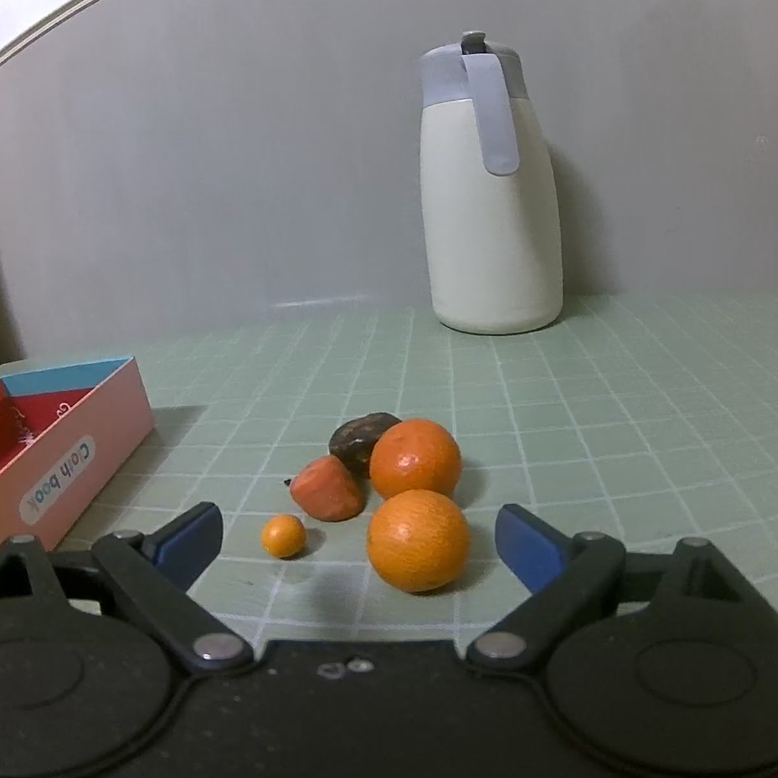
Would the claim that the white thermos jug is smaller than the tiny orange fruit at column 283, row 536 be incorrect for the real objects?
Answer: Yes
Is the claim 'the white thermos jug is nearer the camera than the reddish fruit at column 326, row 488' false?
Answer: Yes
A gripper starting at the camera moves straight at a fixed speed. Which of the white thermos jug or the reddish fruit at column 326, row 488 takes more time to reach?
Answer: The white thermos jug
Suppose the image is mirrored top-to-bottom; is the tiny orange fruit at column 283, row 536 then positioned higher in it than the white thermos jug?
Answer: Yes
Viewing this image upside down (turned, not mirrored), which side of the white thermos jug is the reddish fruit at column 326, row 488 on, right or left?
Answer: Right
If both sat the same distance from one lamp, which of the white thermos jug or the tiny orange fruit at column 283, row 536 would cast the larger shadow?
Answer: The white thermos jug
